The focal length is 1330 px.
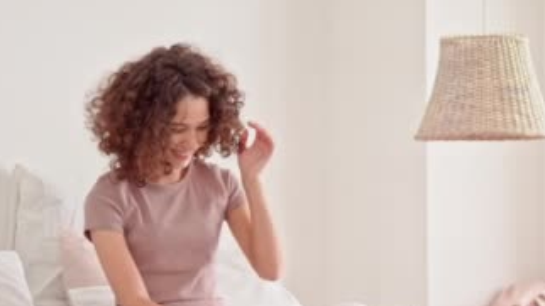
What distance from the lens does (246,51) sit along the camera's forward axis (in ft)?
13.2

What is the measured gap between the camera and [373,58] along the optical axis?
419 centimetres

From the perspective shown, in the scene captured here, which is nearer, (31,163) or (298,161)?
(31,163)

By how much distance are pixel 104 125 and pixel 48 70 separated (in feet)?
1.97

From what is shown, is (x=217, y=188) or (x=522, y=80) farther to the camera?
(x=522, y=80)

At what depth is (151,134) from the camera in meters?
2.83

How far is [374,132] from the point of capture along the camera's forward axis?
4.19 meters

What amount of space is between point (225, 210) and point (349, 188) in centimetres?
124

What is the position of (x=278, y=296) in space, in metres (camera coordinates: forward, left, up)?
(3.51, -0.02, -0.38)

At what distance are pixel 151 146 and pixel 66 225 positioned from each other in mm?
576

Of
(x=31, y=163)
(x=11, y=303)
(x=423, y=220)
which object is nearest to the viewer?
(x=11, y=303)

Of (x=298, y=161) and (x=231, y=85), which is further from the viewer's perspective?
(x=298, y=161)

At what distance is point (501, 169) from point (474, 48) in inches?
33.8

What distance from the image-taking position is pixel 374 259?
13.7ft

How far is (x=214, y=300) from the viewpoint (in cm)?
294

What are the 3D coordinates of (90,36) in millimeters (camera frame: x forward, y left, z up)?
(3582, 483, 310)

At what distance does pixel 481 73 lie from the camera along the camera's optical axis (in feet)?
11.7

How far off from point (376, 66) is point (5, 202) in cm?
135

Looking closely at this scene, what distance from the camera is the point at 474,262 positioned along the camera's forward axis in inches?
167

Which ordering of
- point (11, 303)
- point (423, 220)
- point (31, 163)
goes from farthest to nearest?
point (423, 220)
point (31, 163)
point (11, 303)

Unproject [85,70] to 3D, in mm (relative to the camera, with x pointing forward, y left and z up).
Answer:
(3569, 495, 219)

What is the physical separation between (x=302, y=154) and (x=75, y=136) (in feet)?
2.95

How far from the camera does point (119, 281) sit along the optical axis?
272 cm
